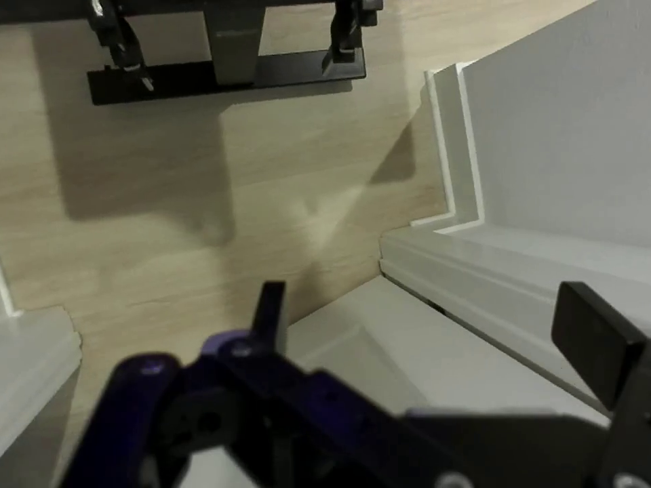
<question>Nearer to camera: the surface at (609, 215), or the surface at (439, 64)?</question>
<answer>the surface at (609, 215)</answer>
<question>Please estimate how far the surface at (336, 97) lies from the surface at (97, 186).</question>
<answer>628 millimetres</answer>
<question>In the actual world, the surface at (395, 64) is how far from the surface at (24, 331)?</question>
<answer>1082 millimetres</answer>
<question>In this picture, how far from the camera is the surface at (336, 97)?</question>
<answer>1273 millimetres</answer>
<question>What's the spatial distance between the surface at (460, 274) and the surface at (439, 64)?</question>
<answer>683 millimetres</answer>
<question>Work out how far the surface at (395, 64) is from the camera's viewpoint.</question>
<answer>1293 millimetres</answer>
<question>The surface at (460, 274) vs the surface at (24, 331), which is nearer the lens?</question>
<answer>the surface at (460, 274)</answer>
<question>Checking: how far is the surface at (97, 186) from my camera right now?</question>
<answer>1198 millimetres</answer>
